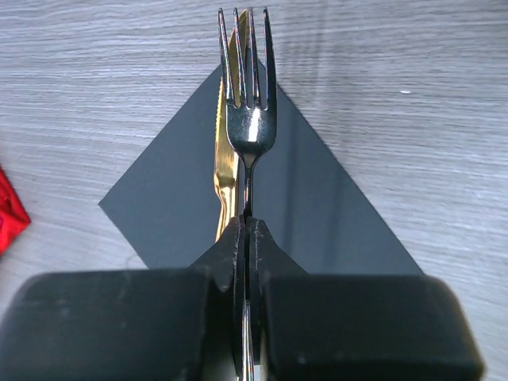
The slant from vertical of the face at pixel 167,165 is 90 degrees.
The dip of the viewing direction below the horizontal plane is 61 degrees.
